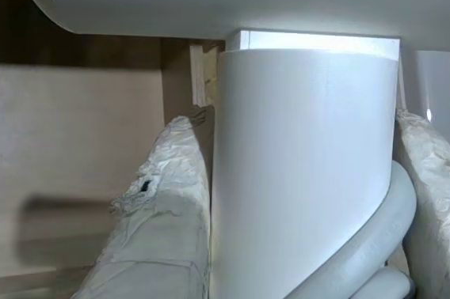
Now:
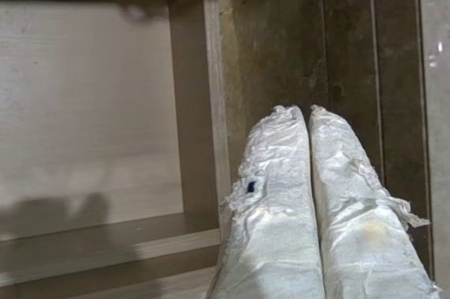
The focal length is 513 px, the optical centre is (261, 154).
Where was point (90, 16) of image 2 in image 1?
[93, 79]
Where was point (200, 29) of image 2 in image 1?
[188, 86]
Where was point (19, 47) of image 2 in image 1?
[30, 104]
